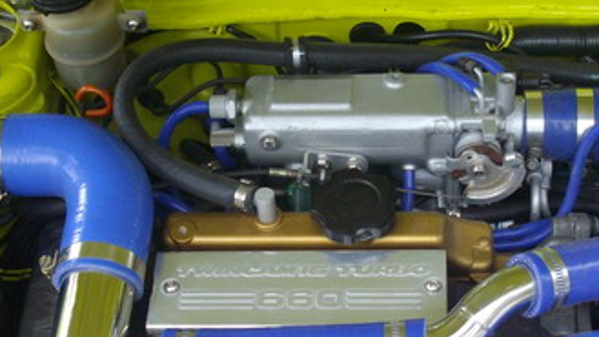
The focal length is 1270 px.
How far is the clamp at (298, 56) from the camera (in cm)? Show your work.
Edge pixels: (297, 38), (299, 73)
Physical size ≈ 2.9 cm
Apparent size = √((299 − 297)² + (73 − 38)²) = 35 px
Depth = focal length × physical size / apparent size = 1270 × 2.9 / 35 = 105.2 cm
